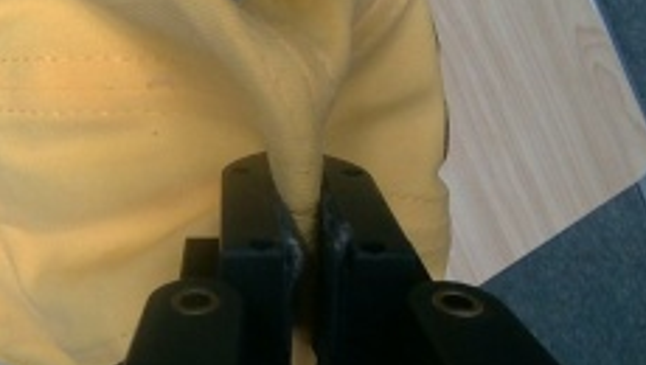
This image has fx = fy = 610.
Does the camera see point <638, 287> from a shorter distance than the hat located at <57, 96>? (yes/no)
No

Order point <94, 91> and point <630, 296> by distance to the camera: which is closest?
point <94, 91>

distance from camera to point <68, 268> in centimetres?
13.6

